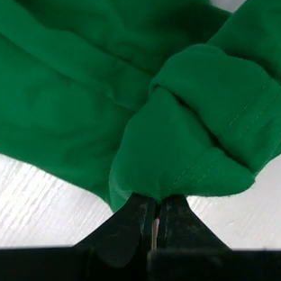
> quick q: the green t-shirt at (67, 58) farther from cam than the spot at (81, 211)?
Nope.
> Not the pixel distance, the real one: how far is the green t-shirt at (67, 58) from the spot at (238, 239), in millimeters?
189 mm.
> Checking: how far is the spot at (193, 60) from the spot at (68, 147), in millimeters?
134 mm.
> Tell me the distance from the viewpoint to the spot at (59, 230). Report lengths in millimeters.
267 mm.
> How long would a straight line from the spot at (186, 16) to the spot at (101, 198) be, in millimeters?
142 mm.
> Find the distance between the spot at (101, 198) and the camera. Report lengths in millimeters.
264 mm.
